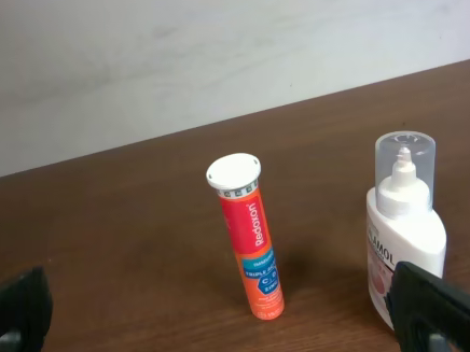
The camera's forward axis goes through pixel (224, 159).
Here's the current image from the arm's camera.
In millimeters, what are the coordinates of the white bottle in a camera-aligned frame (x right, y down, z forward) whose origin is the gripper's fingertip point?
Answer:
[106, 9, 103]
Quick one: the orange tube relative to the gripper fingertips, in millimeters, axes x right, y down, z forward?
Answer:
[18, 28, 142]
